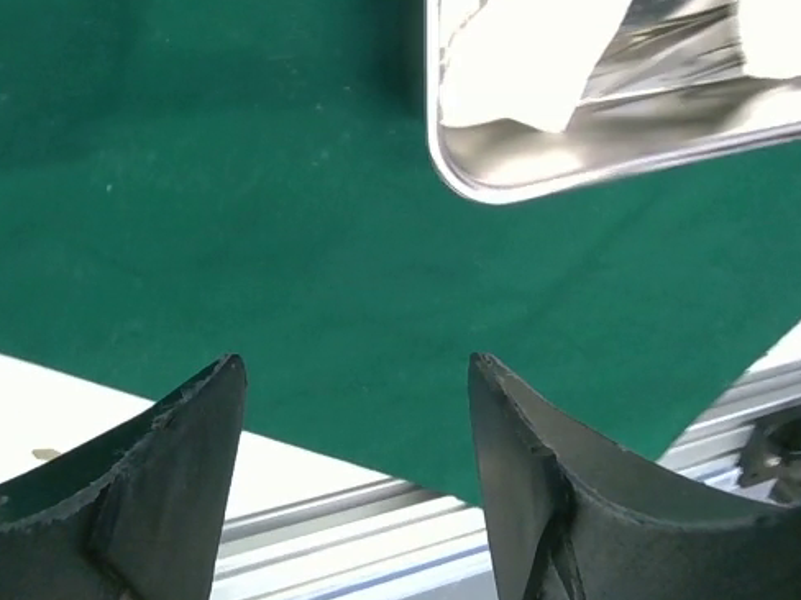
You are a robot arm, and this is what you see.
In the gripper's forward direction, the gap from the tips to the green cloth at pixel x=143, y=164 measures 8.0 cm.
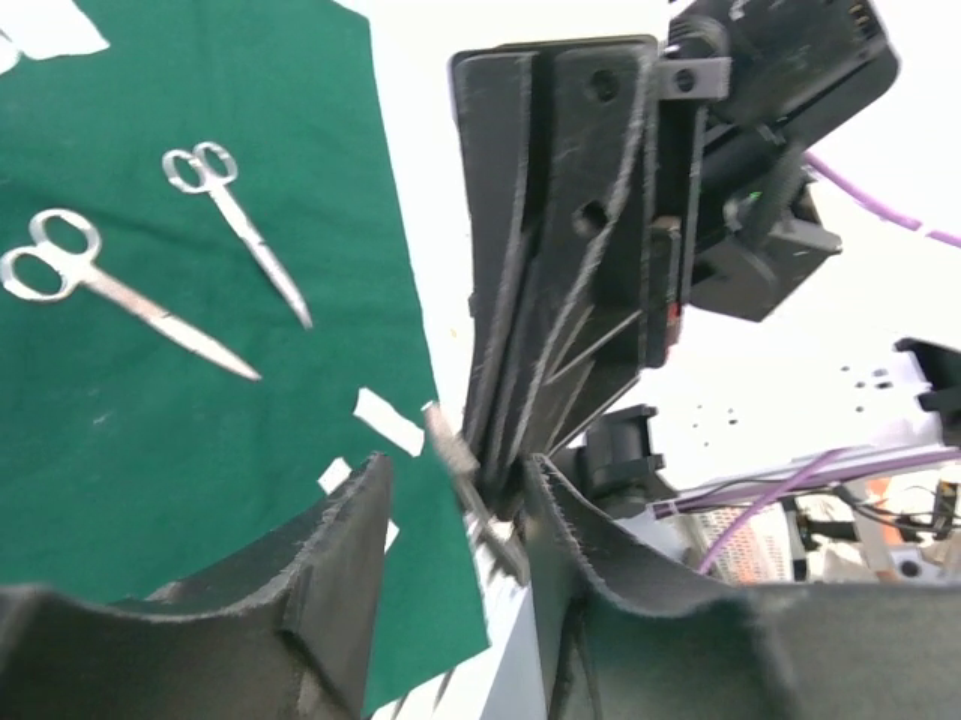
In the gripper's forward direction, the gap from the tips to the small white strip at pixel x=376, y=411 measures 18.6 cm.
